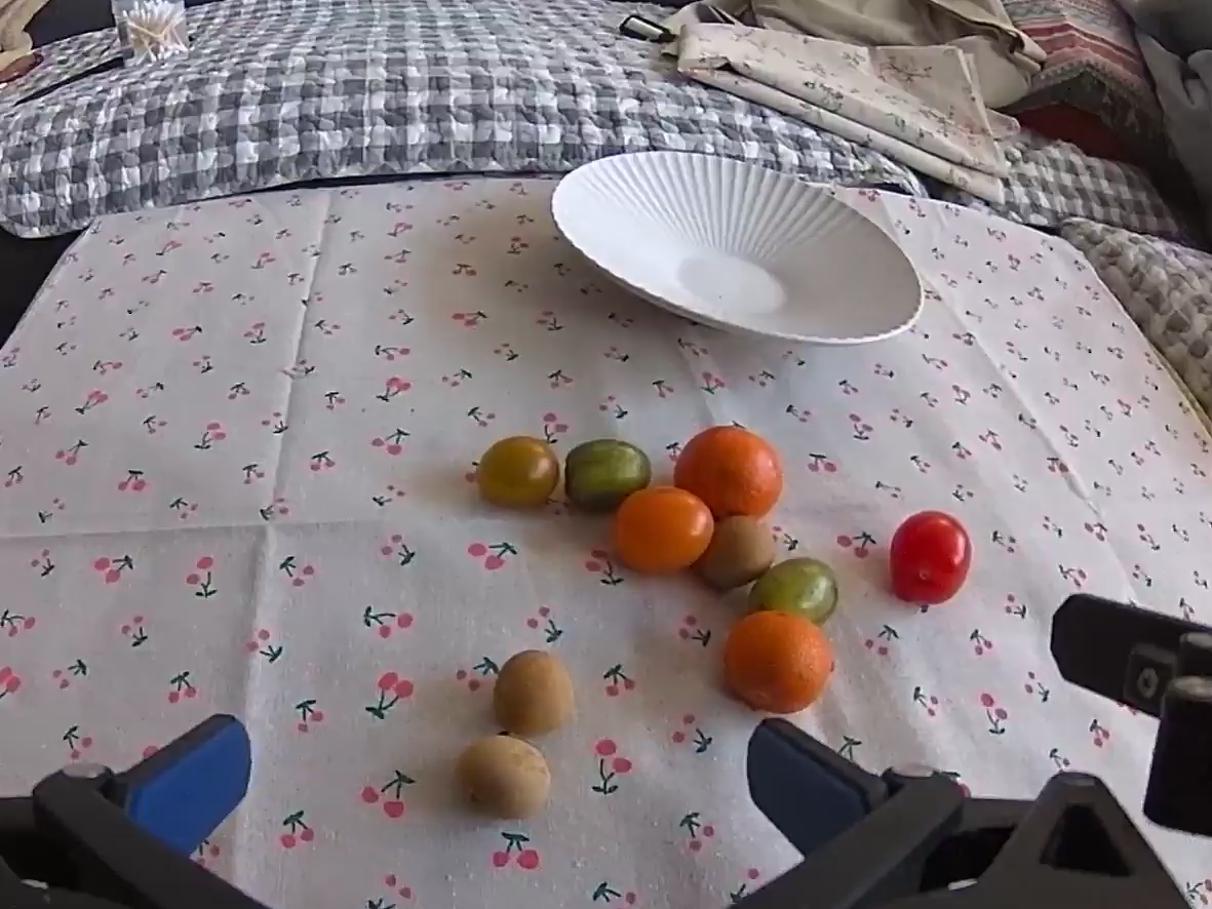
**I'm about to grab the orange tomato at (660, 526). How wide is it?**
Approximately 3.7 cm.

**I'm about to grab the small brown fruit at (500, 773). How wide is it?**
Approximately 2.9 cm.

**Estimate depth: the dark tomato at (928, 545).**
Approximately 26.4 cm.

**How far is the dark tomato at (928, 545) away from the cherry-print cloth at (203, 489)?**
Approximately 29.6 cm.

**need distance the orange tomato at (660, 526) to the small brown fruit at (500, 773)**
Approximately 10.8 cm.

